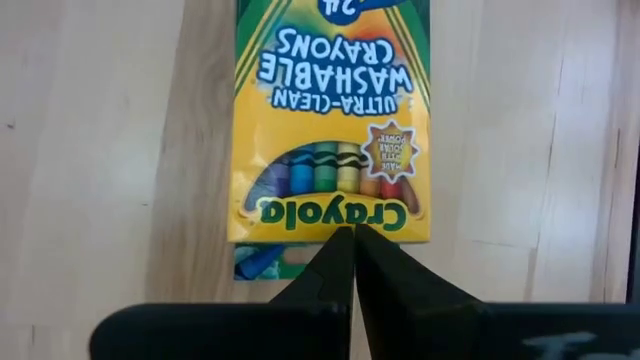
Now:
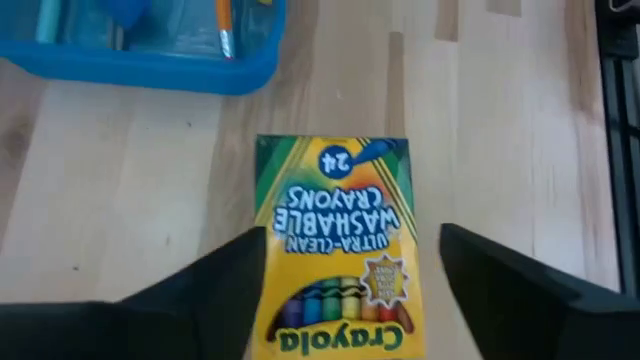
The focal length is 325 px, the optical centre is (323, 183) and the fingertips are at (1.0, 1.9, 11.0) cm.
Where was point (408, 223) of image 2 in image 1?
[422, 88]
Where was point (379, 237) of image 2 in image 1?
[387, 100]
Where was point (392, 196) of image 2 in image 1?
[406, 54]
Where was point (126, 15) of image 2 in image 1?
out of view
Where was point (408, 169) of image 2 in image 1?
[427, 25]
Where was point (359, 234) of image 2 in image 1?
[363, 94]
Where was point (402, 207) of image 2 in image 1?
[417, 68]
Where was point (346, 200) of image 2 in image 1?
[349, 52]
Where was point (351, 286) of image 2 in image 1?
[350, 154]
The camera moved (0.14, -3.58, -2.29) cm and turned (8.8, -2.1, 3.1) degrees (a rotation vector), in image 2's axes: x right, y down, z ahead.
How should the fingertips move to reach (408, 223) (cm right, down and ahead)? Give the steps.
Same point in image 1: (422, 88)
Lens distortion: small
Without the rotation = (422, 88) rotated by (-8.8, 2.1, -3.1) degrees = (428, 134)
Disparity in y = 134 - 223 = -89 px
Pixels from centre = 134 - 183 = -49 px
Depth = (focal length · move down - pixels from centre · move ahead) / disparity = (325 · (-3.58) - (-49) · (-2.29)) / (-89) = (-1163.5 - 112.21) / (-89) = -1275.71 / (-89) = 14.3 cm
Right of the camera = (x - centre x) · depth / focal length = (408 - 323) · 14.3 / 325 = 3.7 cm
Down from the camera = (y - centre y) · depth / focal length = (223 - 183) · 14.3 / 325 = 1.8 cm
Offset = (right, down, depth) - fingertips = (3.7, 1.8, 14.3) - (1.0, 1.9, 11.0) = (2.7, -0.1, 3.3) cm
If I closed now, would that point be between the fingertips? no
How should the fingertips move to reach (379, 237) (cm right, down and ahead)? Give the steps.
Same point in image 1: (387, 100)
Lens distortion: small
Without the rotation = (387, 100) rotated by (-8.8, 2.1, -3.1) degrees = (394, 148)
Disparity in y = 148 - 237 = -89 px
Pixels from centre = 148 - 183 = -35 px
Depth = (focal length · move down - pixels from centre · move ahead) / disparity = (325 · (-3.58) - (-35) · (-2.29)) / (-89) = (-1163.5 - 80.15) / (-89) = -1243.65 / (-89) = 14.0 cm
Right of the camera = (x - centre x) · depth / focal length = (379 - 323) · 14.0 / 325 = 2.4 cm
Down from the camera = (y - centre y) · depth / focal length = (237 - 183) · 14.0 / 325 = 2.3 cm
Offset = (right, down, depth) - fingertips = (2.4, 2.3, 14.0) - (1.0, 1.9, 11.0) = (1.4, 0.4, 3.0) cm
If I closed now, would that point be between the fingertips? no
